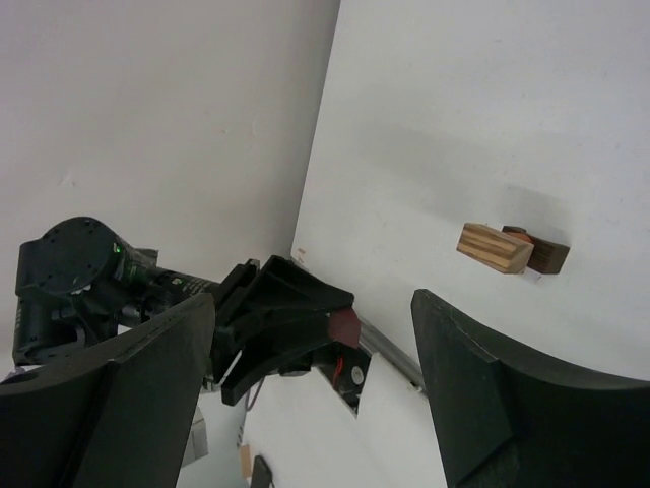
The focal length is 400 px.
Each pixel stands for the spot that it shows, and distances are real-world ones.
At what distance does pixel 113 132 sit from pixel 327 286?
1.893ft

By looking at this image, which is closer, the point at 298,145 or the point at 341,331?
the point at 341,331

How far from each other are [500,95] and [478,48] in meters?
0.074

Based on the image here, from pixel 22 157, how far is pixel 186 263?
34.1cm

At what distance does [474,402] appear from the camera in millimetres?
86

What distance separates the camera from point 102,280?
0.266 meters

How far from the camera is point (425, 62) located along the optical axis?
561 mm

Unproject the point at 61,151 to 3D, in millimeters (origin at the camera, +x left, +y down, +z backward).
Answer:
(453, -161, -676)

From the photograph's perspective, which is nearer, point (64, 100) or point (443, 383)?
point (443, 383)

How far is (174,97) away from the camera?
2.432ft

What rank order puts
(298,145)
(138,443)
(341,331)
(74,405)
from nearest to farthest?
(74,405)
(138,443)
(341,331)
(298,145)

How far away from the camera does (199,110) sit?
2.533ft

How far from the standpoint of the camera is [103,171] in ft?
2.358

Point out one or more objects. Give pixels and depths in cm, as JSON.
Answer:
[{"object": "dark brown block", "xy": [548, 257], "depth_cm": 37.7}, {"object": "held reddish-brown block", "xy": [345, 325], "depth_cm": 33.3}, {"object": "tan block", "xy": [495, 247], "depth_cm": 35.9}]

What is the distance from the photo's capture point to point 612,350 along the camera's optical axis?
354 mm

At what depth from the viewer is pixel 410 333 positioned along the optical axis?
1.871ft

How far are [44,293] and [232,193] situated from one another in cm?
61.7

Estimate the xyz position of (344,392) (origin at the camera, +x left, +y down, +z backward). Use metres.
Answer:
(-0.031, 0.255, -0.699)
